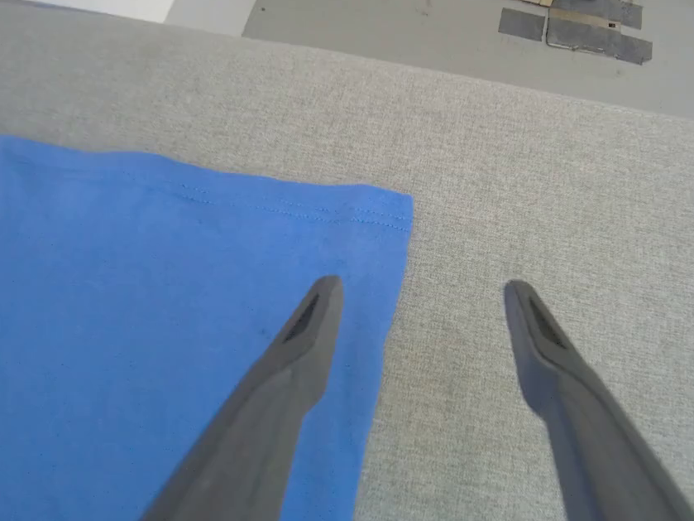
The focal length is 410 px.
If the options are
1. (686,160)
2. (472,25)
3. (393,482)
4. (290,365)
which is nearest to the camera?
(290,365)

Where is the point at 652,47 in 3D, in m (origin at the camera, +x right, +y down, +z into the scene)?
(0.479, -0.337, 0.563)

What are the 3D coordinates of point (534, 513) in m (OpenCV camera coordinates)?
(0.078, 0.106, 0.161)

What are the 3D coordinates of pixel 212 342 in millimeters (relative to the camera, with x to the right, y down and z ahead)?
(-58, 36, 192)

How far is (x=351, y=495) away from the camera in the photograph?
6.69 inches

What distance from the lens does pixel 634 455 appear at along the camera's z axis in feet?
0.19

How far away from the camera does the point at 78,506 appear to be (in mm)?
183

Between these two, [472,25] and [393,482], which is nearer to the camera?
[393,482]

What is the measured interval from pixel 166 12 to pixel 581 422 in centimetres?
61.3

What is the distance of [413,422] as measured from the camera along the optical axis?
175 millimetres

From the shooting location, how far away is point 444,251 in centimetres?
19.2

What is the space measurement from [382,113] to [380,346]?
0.12m

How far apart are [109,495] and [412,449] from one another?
0.13 meters

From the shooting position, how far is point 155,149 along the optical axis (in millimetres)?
222

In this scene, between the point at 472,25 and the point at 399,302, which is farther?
the point at 472,25

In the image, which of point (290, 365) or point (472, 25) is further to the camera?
point (472, 25)

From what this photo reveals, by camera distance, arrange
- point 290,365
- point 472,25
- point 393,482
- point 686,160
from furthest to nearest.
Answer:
point 472,25
point 686,160
point 393,482
point 290,365

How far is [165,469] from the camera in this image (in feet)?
0.59

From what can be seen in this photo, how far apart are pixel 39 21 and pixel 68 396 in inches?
8.88

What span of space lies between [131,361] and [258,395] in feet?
0.47

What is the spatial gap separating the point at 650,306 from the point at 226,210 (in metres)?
0.21

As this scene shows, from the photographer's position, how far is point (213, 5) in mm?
590

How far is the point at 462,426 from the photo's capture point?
0.565 feet
